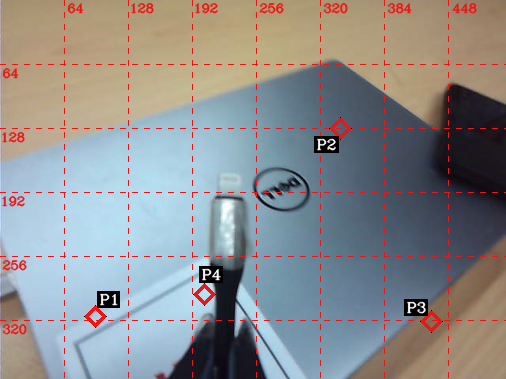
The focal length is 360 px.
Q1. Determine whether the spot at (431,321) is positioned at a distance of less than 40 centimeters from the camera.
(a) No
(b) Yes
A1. (b) Yes

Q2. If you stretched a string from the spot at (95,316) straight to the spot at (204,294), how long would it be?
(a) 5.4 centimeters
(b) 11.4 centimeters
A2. (a) 5.4 centimeters

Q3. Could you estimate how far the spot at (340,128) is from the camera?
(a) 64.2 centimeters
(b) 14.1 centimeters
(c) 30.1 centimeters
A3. (c) 30.1 centimeters

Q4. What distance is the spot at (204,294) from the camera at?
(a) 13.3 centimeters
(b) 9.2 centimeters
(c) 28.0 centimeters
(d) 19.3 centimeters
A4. (d) 19.3 centimeters

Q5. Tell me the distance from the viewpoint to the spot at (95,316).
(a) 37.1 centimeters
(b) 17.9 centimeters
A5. (b) 17.9 centimeters

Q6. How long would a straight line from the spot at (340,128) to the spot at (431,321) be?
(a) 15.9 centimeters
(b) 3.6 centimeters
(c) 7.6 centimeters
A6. (a) 15.9 centimeters

